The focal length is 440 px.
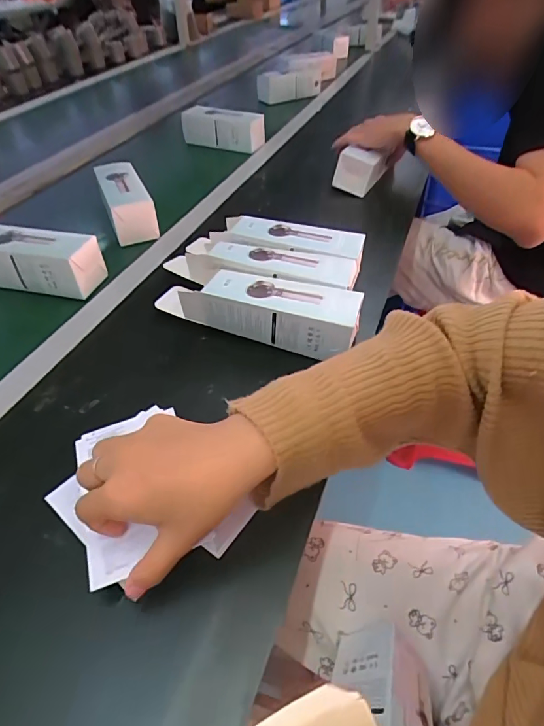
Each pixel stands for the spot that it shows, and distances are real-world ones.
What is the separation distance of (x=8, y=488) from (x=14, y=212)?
591mm

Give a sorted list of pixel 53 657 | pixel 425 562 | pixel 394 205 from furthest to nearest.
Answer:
pixel 394 205 → pixel 425 562 → pixel 53 657

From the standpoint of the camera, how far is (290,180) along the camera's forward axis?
2.862ft

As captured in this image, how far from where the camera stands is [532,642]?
0.338 metres

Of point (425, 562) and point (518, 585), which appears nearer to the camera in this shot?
point (518, 585)

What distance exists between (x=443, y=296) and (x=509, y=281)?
11.9 centimetres

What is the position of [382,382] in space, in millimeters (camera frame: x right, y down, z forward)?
(79, 14, 314)

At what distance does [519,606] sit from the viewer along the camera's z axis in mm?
397

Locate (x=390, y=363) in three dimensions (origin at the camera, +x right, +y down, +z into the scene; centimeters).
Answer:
(8.7, 0.1, 32.5)

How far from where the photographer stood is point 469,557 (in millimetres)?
466

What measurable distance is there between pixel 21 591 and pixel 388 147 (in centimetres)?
76.7

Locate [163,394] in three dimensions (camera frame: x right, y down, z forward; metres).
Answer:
(-0.112, 0.032, 0.455)

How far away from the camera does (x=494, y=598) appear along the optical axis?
0.407m

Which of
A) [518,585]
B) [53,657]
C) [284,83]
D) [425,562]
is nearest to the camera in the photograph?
[53,657]

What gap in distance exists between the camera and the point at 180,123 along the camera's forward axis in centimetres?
86.8

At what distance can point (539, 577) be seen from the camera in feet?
1.351

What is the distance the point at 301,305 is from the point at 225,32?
1.556 metres

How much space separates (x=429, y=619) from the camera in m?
0.418

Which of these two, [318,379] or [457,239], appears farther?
[457,239]

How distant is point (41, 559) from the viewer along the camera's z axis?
328mm

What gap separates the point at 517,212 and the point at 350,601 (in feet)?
1.825

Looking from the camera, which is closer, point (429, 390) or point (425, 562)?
point (429, 390)

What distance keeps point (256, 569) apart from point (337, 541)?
15.2 centimetres
